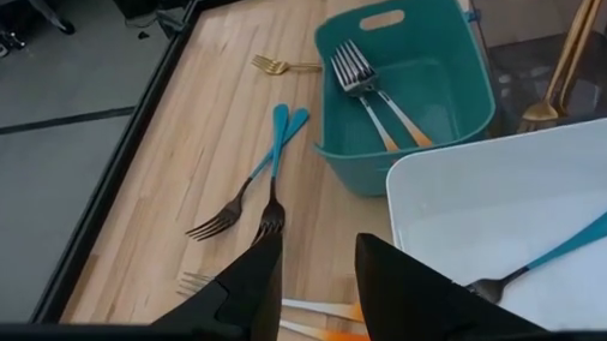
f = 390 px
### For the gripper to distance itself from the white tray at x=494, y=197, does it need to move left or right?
Left.

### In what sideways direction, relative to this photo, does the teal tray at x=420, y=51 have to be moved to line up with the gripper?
Left.

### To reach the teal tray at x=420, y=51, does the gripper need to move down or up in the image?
Up.

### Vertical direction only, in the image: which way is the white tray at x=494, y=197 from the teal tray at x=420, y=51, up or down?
Down.

